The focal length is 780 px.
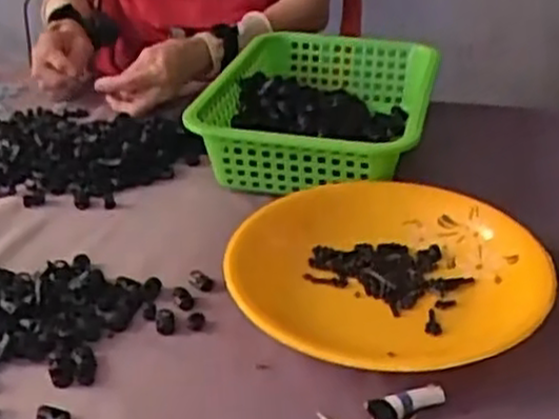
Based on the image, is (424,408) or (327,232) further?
(327,232)

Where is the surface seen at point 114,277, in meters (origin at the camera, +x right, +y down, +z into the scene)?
(-0.136, 0.056, 0.648)

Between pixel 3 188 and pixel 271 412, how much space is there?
40.0 centimetres

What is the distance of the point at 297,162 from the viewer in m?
0.723

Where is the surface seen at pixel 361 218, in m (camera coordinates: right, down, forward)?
(0.072, 0.008, 0.681)

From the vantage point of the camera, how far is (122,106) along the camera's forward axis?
940 millimetres

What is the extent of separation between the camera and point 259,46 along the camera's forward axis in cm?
93.4

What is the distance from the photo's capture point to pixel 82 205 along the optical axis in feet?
2.474

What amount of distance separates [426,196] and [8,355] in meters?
0.366

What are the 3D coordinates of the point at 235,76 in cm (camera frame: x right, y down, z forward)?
(-4.5, -13.7, 81.1)

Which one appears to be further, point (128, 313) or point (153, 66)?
point (153, 66)

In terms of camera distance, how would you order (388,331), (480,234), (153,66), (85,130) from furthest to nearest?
(153,66), (85,130), (480,234), (388,331)

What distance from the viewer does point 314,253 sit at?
2.151ft

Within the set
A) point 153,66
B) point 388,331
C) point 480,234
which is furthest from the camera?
point 153,66

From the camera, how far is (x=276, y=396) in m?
0.521

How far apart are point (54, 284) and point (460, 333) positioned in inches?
12.37

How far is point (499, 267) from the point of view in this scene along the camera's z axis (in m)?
0.618

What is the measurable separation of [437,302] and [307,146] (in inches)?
7.49

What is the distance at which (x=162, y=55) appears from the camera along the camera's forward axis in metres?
0.904

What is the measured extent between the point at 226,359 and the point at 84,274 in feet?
0.489

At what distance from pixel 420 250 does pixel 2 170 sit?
1.368 ft

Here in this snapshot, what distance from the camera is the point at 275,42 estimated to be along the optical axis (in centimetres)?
96.2

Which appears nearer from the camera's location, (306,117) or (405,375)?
(405,375)
